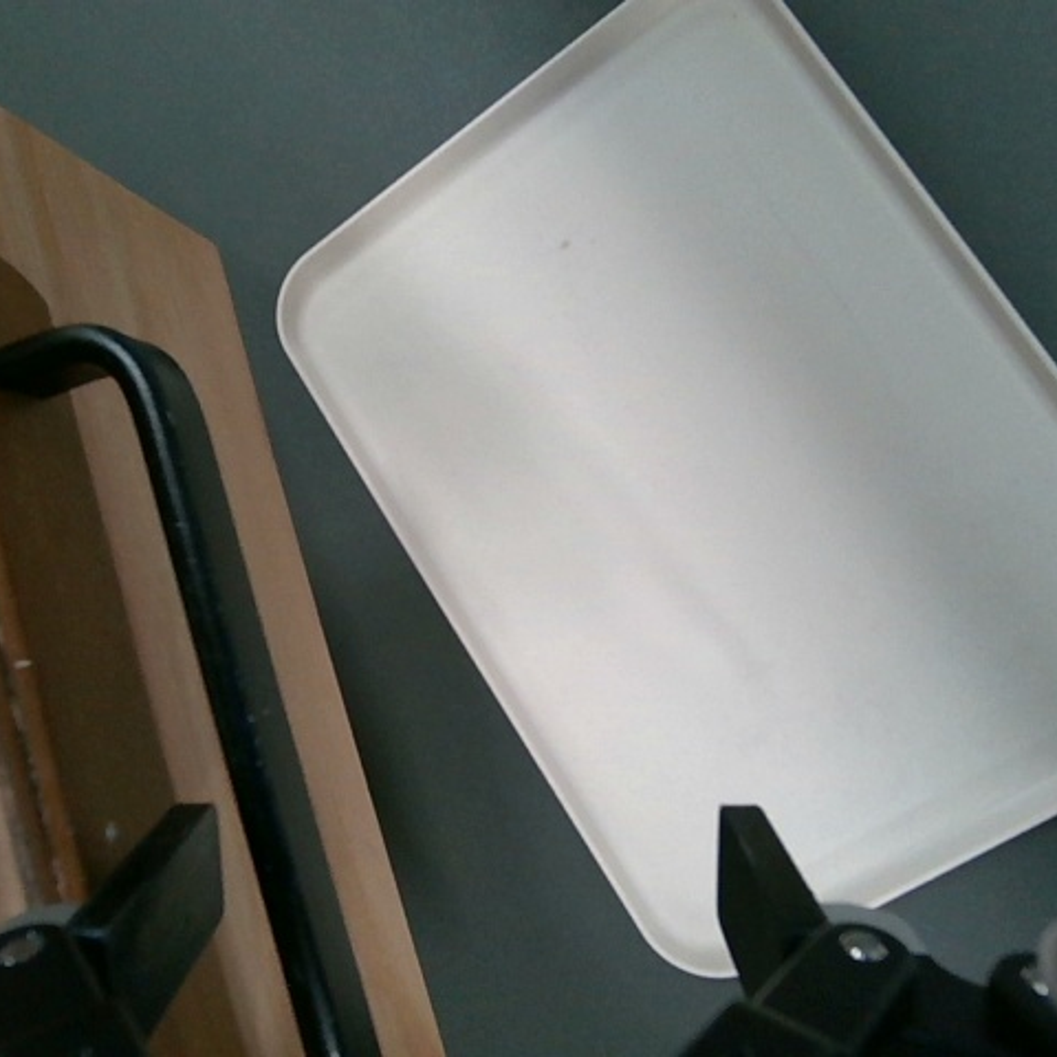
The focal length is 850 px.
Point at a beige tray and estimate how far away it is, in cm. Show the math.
Pixel: (745, 463)
Edges: (517, 89), (986, 851)
Span in the image = √((986 − 517)² + (851 − 89)²) = 895 px
Real span ≈ 39.1 cm
Depth = focal length × real span ÷ span in the image = 850 × 39.1 ÷ 895 = 37.1 cm
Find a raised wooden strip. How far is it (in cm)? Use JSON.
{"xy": [20, 573], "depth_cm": 13.6}
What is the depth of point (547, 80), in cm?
38.7
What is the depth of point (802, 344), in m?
0.37
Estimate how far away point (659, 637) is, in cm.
38.0
